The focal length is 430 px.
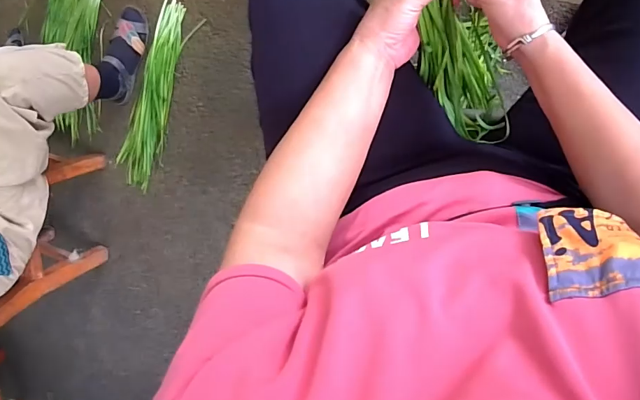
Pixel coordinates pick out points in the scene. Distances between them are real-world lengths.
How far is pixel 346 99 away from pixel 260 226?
0.425ft

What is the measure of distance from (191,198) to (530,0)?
84.1cm

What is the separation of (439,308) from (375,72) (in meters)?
0.225

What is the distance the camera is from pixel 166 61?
89.1 cm

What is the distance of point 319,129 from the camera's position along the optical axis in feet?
1.149

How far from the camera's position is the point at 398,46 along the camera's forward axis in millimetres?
370

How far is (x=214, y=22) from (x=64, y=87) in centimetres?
37.6

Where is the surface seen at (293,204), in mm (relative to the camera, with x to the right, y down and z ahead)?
(-21, 4, 338)

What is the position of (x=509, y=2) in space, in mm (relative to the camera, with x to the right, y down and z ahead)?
(151, -153, 293)

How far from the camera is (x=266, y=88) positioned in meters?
0.443

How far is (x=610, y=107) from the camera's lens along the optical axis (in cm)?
27.4

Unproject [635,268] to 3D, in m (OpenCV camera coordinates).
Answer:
(0.181, 0.048, 0.200)

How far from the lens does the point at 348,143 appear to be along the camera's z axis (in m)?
0.362

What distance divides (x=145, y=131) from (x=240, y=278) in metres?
0.771

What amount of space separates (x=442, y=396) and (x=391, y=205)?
20.5 cm

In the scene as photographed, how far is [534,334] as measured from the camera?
0.650 ft

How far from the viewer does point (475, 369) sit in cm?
19.3

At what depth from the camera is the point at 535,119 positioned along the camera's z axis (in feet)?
1.292
